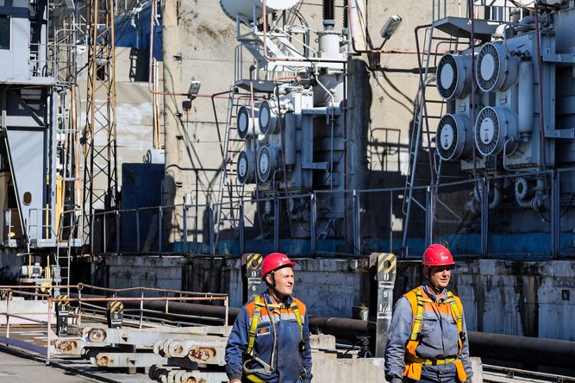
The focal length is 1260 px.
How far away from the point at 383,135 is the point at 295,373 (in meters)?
25.3

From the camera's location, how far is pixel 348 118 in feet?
107

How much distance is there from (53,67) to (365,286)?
19.5 m

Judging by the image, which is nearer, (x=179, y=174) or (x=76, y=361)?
(x=76, y=361)

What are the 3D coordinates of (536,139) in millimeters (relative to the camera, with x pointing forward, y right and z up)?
(24950, 4956, 1037)

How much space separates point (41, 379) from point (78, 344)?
257cm

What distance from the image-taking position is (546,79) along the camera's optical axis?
81.7 ft

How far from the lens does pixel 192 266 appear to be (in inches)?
1464

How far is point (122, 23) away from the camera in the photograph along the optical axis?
63055mm

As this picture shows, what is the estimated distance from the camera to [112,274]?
44.4m

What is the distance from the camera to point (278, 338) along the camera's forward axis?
927cm

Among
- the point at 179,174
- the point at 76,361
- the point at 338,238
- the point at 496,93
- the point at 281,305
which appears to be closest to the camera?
the point at 281,305

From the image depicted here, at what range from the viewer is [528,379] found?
1943cm

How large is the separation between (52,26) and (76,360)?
50.5 meters

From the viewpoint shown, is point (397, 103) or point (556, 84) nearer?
point (556, 84)

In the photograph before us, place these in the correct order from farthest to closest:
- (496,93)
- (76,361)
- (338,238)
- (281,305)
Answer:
(338,238), (496,93), (76,361), (281,305)

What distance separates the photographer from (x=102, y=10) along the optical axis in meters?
61.4

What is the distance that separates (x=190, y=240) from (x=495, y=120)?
22664 millimetres

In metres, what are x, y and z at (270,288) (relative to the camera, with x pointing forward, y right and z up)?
(9.45, -0.13, -0.72)

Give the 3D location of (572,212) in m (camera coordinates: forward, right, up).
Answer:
(24.70, 5.62, -0.42)

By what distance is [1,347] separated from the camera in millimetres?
25430

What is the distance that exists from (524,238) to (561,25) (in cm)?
477
